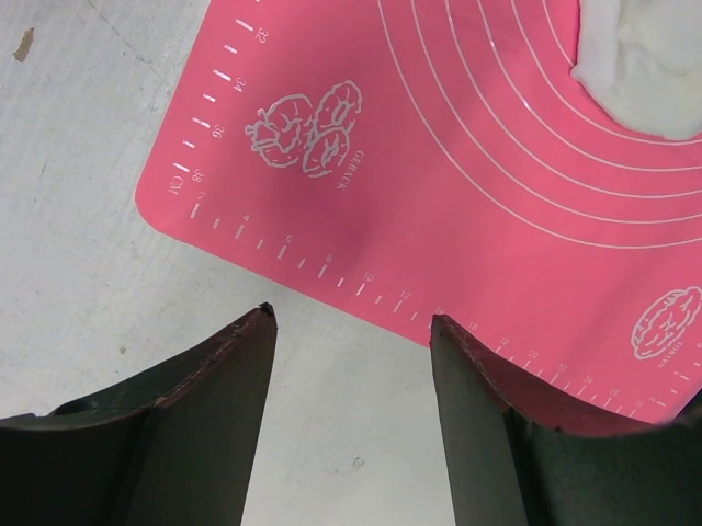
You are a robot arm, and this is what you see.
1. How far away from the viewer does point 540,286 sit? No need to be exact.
Estimated at 22 centimetres.
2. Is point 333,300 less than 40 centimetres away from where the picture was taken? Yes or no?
Yes.
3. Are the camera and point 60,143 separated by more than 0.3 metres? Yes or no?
No.
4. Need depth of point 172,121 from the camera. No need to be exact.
Point 172,121 sits about 18 centimetres away.
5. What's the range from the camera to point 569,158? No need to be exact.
Looks like 20 centimetres.
